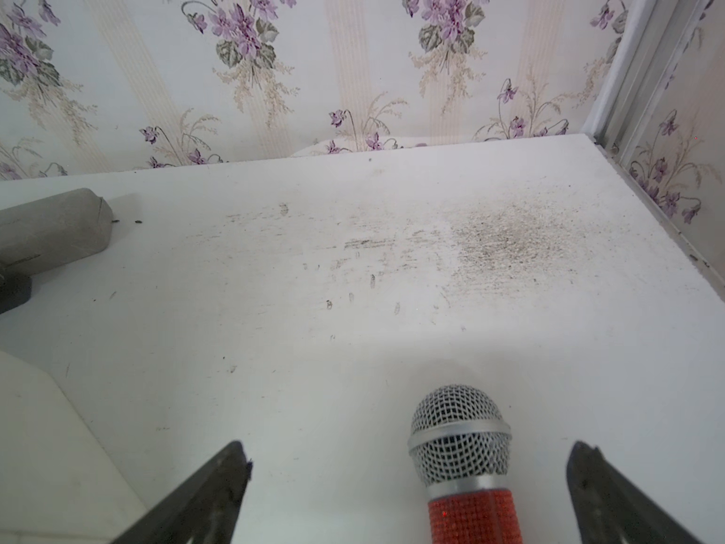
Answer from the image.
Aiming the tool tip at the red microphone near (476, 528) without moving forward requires 3.0 centimetres right and 5.3 centimetres down.
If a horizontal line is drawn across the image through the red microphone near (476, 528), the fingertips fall above it.
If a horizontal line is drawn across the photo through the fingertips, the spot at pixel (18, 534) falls below it.
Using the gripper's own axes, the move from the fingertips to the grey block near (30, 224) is 32.6 centimetres left, 0.6 centimetres up and 20.0 centimetres forward.
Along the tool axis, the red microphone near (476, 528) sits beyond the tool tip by 1.0 centimetres.
